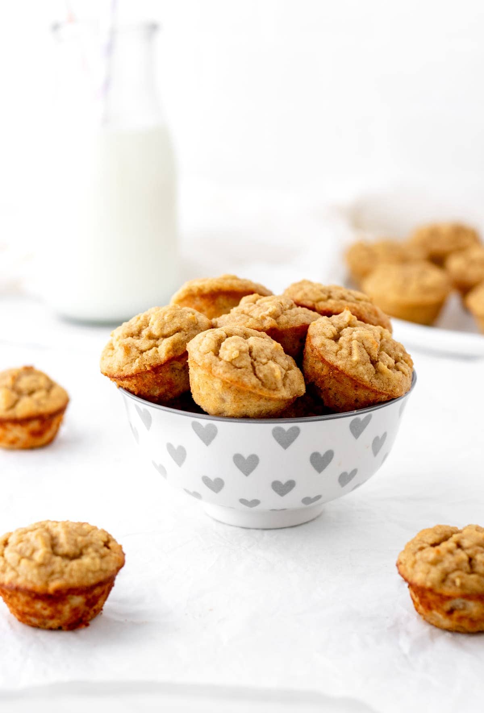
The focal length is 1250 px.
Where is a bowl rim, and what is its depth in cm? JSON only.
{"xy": [275, 420], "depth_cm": 45.4}
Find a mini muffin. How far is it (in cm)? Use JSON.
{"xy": [241, 373], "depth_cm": 44.5}
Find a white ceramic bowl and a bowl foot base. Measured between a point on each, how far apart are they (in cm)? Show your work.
White ceramic bowl: at (263, 457), depth ≈ 46.1 cm
Bowl foot base: at (263, 517), depth ≈ 49.3 cm
Offset in the image plane ≈ 2.6 cm
Depth offset = 49.3 − 46.1 = 3.2 cm
Total distance = √(offset in the image plane² + depth offset²) = √(2.6² + 3.2²) = 4.1 cm
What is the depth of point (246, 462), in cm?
46.3
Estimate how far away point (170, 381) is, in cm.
47.1
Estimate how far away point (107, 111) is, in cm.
71.1
